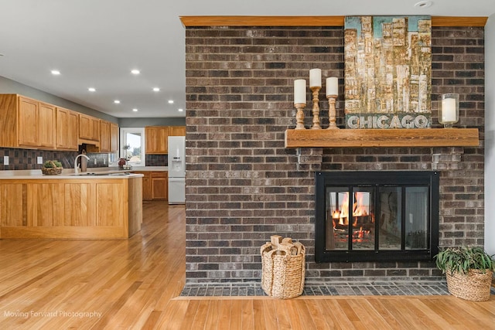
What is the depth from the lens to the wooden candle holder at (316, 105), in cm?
252.9
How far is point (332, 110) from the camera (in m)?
2.52
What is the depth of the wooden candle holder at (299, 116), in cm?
250.4
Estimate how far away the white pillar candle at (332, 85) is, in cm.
249.2
